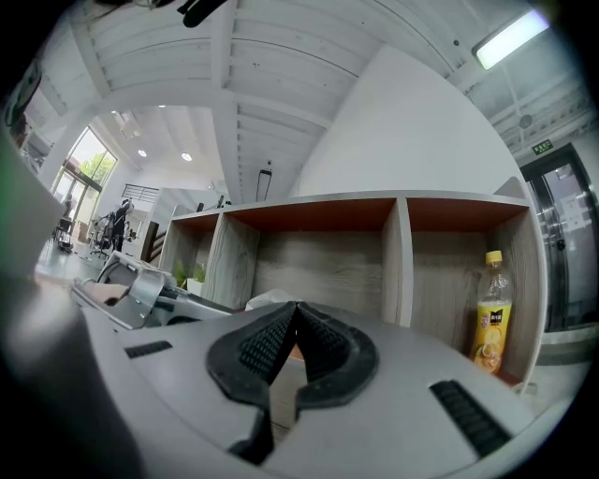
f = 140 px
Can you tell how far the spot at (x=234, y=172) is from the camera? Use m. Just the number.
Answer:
2.442
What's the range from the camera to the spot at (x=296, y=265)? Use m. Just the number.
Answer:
0.322
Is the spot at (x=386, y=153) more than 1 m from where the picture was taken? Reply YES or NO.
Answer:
NO.
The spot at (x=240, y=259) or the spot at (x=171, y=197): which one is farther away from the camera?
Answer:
spot at (x=171, y=197)
